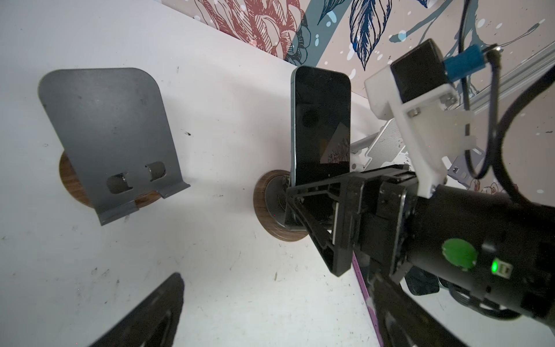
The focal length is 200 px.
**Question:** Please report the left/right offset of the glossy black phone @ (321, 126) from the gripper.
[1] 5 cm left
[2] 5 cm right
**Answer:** [2]

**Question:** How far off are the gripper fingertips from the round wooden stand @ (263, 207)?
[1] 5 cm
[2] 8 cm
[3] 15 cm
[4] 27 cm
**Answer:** [3]

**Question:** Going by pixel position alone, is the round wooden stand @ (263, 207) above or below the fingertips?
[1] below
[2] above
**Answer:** [2]

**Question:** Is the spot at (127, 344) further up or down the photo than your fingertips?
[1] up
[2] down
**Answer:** [2]

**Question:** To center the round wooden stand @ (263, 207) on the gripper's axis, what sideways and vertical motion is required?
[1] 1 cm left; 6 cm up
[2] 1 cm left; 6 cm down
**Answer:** [2]

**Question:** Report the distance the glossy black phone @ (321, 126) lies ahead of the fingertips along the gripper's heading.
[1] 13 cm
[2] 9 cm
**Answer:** [1]

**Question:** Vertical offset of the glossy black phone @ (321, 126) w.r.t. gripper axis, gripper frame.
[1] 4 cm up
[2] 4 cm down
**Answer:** [1]

